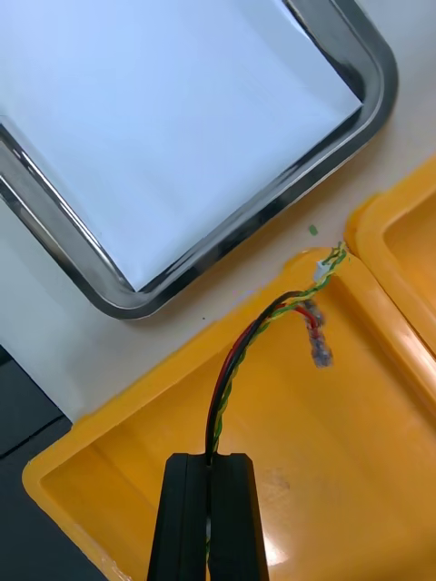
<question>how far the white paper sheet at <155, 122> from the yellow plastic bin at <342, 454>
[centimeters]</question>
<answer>30.9</answer>
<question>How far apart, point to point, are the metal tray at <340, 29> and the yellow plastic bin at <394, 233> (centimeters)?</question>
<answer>13.6</answer>
